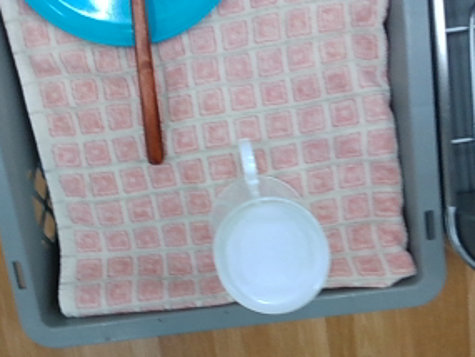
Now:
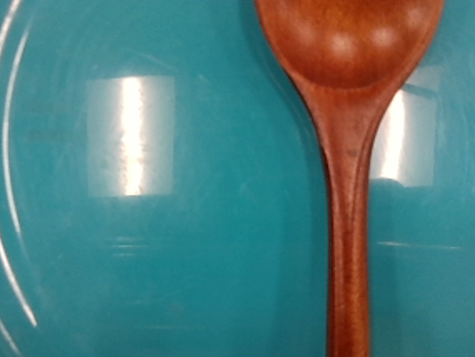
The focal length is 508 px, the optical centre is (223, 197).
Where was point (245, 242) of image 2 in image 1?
out of view
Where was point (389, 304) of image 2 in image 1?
out of view
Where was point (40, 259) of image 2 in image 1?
out of view
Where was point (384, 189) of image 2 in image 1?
out of view
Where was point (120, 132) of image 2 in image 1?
out of view
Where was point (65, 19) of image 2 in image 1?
out of view
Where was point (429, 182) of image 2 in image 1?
out of view
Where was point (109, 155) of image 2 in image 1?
out of view
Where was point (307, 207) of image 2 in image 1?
out of view
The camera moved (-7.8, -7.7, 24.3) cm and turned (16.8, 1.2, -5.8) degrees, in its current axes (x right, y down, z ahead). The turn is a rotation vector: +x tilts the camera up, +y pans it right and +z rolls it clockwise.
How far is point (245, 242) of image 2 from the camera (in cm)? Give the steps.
Same point in image 1: out of view, so can't triangulate
Depth ≈ 11.9 cm
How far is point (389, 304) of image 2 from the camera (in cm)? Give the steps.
Same point in image 1: out of view, so can't triangulate
Depth ≈ 11.7 cm
